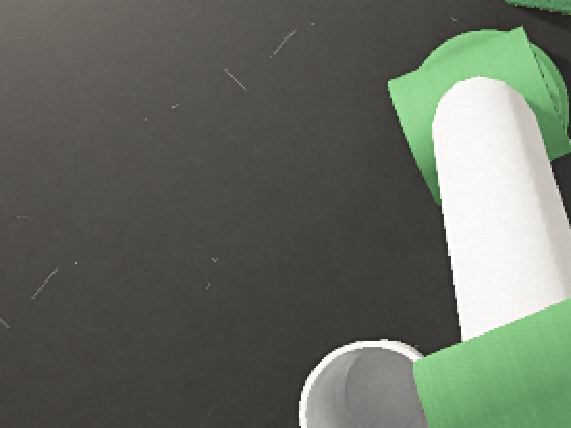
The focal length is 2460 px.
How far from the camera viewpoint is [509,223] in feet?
2.943

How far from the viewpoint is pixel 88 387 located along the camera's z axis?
130.4 cm

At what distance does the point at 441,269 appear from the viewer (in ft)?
4.196

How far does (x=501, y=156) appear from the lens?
98.4 cm

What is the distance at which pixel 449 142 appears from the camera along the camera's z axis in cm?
104.4

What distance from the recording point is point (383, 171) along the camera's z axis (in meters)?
1.279

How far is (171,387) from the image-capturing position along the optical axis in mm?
1299

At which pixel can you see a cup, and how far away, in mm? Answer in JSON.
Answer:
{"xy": [366, 414], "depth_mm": 1284}
